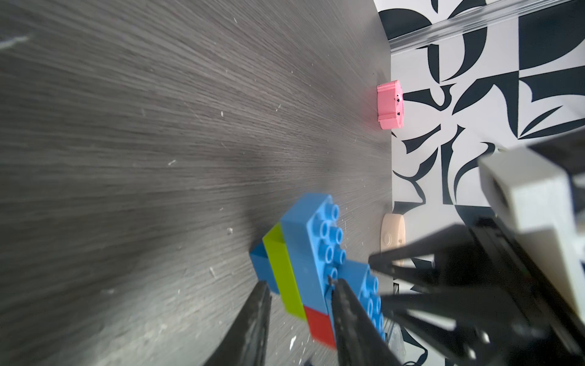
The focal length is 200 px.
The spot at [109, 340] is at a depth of 8.4 centimetres.
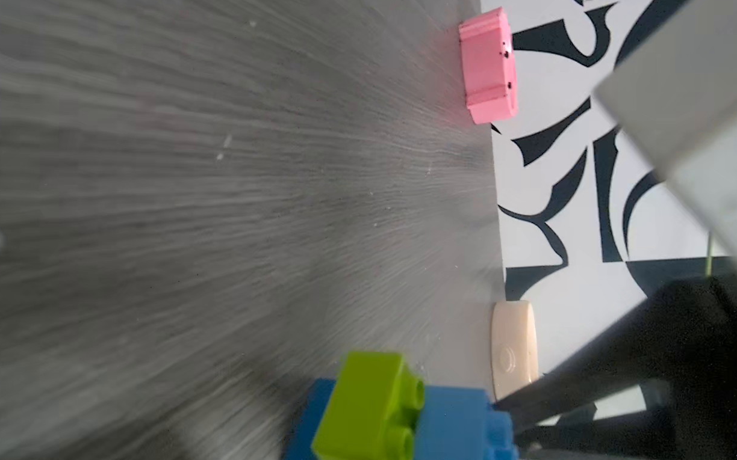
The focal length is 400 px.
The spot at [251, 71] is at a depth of 12.4 centimetres.
